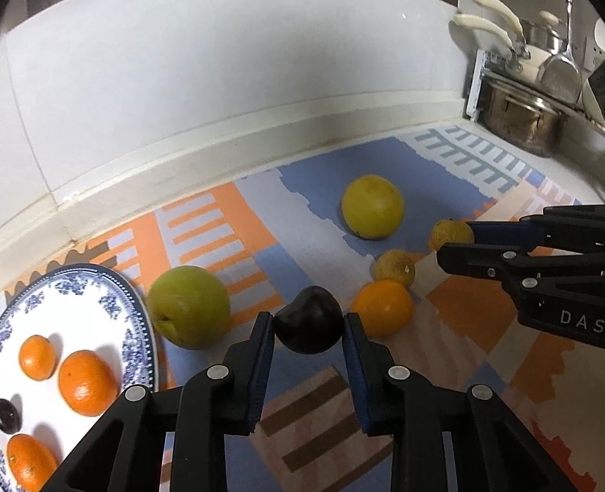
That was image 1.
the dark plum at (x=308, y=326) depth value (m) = 0.112
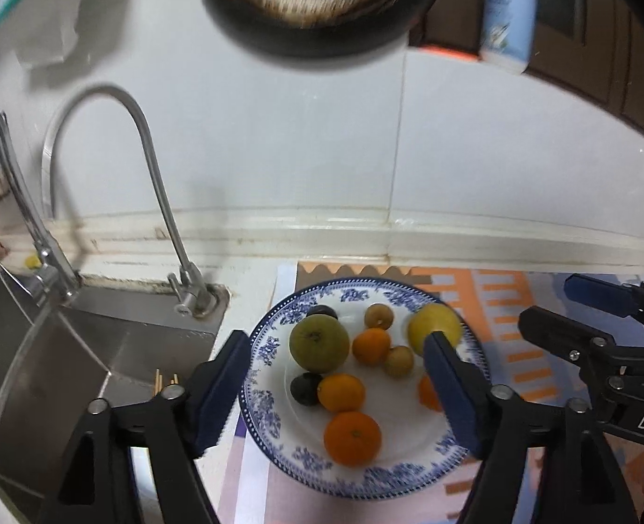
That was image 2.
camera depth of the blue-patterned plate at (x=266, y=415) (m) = 0.199
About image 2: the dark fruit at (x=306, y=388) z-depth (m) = 0.206
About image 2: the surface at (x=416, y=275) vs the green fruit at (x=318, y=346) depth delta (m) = 0.108
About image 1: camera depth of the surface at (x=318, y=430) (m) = 0.121
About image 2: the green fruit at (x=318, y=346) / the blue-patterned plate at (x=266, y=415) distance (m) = 0.070
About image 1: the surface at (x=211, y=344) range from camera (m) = 0.147
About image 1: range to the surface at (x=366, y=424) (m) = 0.065
